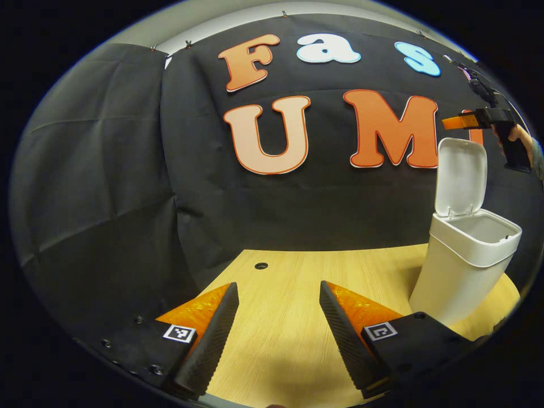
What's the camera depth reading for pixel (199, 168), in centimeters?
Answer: Roughly 61.5 cm
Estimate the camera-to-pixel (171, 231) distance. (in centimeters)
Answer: Roughly 57.0 cm
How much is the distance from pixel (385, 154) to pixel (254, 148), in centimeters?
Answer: Roughly 44.2 cm
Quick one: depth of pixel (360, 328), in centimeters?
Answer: Roughly 6.7 cm
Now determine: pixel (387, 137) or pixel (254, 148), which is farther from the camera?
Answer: Pixel (254, 148)
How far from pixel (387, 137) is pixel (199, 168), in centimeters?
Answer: Roughly 65.3 cm
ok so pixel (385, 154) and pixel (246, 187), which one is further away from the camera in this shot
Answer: Pixel (246, 187)
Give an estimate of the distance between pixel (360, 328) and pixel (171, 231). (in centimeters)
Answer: Roughly 64.8 cm
